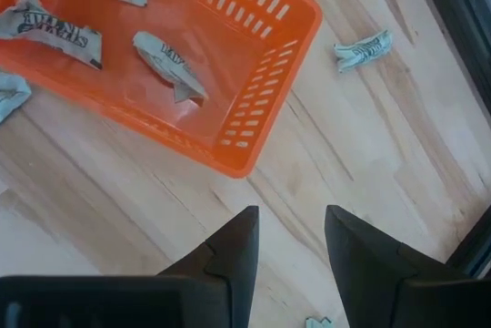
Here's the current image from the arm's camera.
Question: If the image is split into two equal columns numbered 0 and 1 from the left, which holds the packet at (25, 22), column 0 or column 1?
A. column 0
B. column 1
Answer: A

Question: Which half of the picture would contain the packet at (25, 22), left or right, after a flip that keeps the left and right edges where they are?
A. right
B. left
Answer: B

